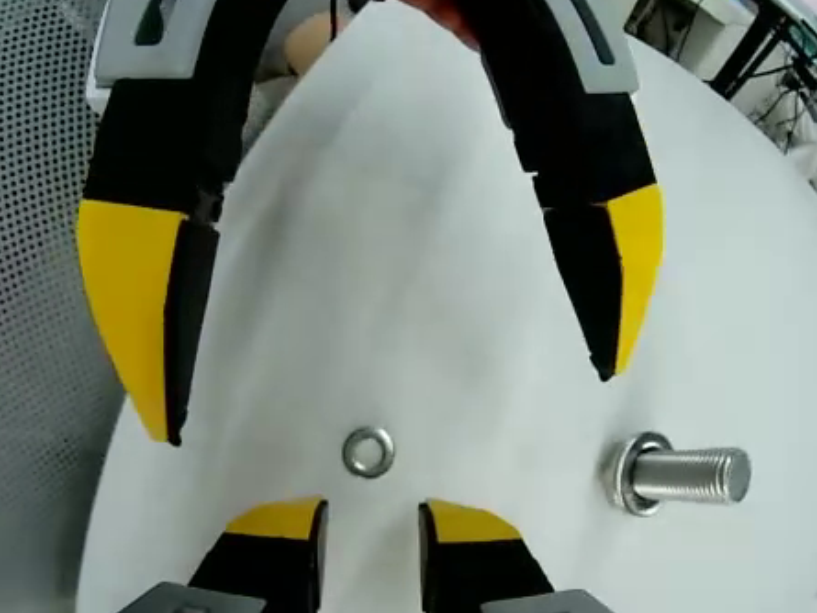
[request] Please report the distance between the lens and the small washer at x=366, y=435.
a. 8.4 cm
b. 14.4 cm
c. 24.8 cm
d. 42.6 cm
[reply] b
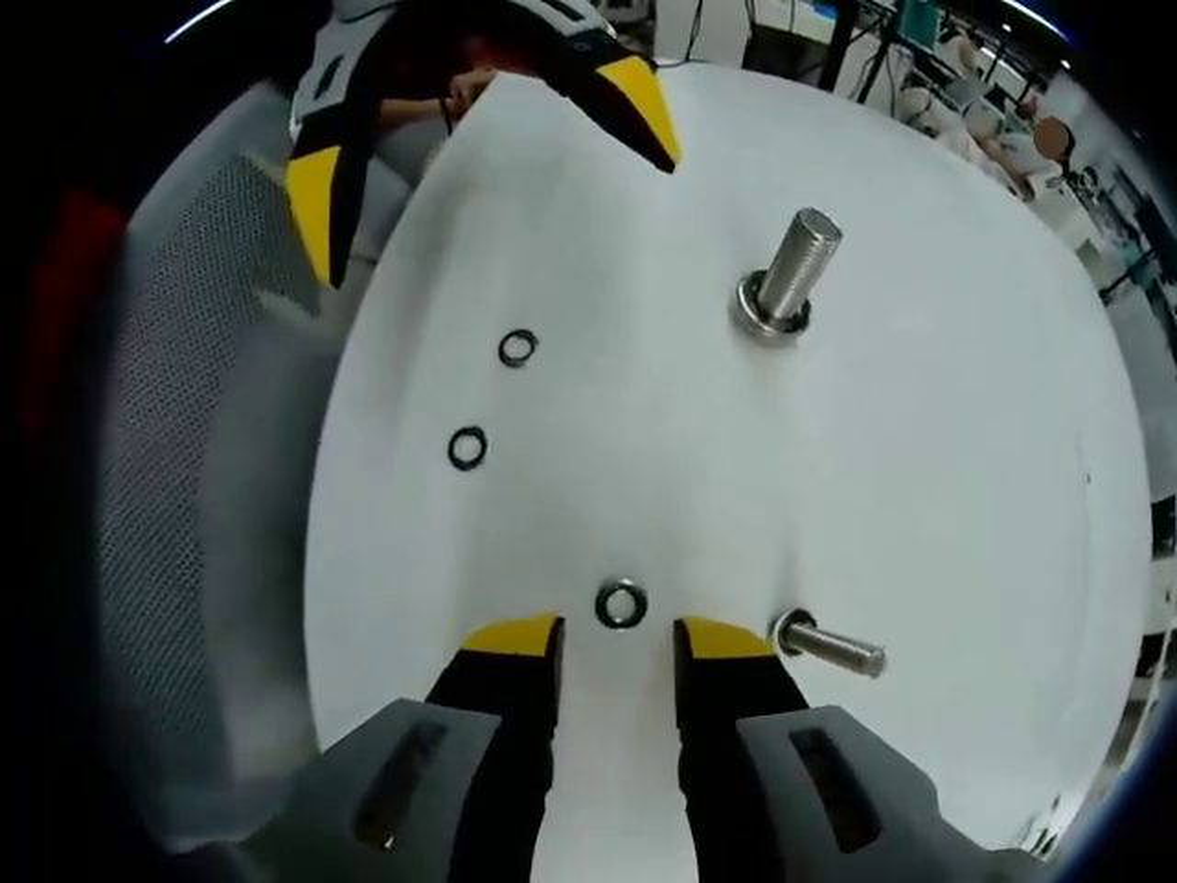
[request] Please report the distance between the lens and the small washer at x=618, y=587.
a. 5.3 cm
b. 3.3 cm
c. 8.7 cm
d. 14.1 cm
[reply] d
